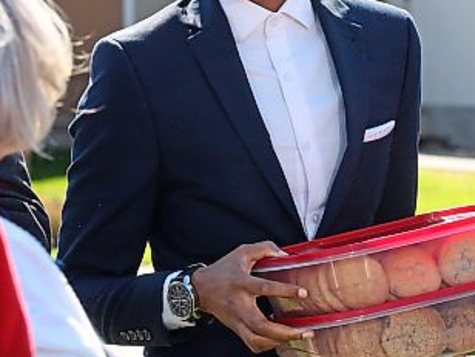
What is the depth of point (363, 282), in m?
3.078
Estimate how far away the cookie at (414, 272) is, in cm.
311.3
